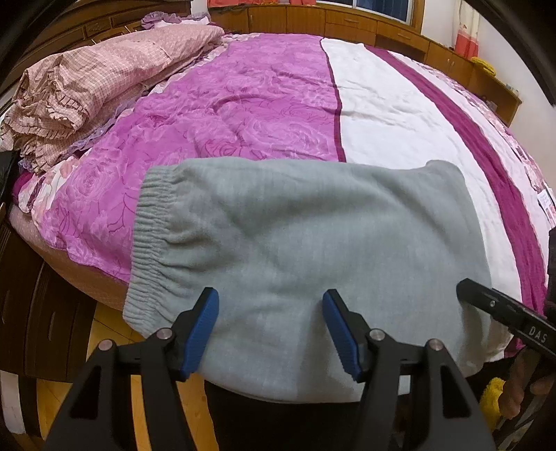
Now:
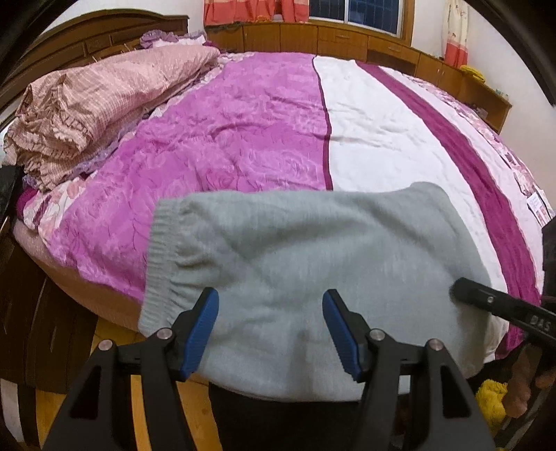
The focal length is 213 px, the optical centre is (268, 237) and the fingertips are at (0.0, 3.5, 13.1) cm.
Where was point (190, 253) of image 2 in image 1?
[183, 228]
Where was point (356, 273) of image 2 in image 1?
[379, 257]
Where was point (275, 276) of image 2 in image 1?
[284, 256]
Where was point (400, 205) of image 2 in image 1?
[420, 185]
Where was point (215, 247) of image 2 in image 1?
[212, 221]
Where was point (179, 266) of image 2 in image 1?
[170, 244]
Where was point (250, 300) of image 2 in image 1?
[254, 286]
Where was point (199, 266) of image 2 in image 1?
[193, 244]
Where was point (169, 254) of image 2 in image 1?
[158, 230]
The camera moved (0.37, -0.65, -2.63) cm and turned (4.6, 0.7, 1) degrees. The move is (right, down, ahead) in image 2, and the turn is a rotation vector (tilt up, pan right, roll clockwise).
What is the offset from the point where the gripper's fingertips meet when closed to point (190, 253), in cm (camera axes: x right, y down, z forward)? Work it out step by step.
Same point in image 1: (183, 228)
Lens distortion: small
With the camera's turn undone = (183, 228) rotated by (-4.6, -0.7, -1) degrees = (180, 247)
Shift in x = 180 − 190 = -10 px
Pixels from centre = 180 − 268 = -88 px
Depth = (focal length × move right − pixels from centre × move ahead) ÷ shift = (213 × 0.37 − (-88) × (-2.63)) ÷ (-10) = (78.81 − 231.44) ÷ (-10) = -152.63 ÷ (-10) = 15.3 cm
Right of the camera ≈ -5.8 cm
Down from the camera ≈ 1.3 cm
Offset = (right, down, depth) − fingertips = (-5.8, 1.3, 15.3) − (0.0, 3.5, 13.1) = (-5.8, -2.2, 2.2) cm
Between the fingers? no
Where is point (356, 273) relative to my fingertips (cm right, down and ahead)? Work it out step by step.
Same point in image 1: (379, 257)
Lens distortion: too large to triangulate
Depth by eye ≈ 16.3 cm
Right of the camera ≈ 7.3 cm
Down from the camera ≈ 3.0 cm
Offset = (right, down, depth) − fingertips = (7.3, 3.0, 16.3) − (0.0, 3.5, 13.1) = (7.3, -0.5, 3.2) cm
Between the fingers? no
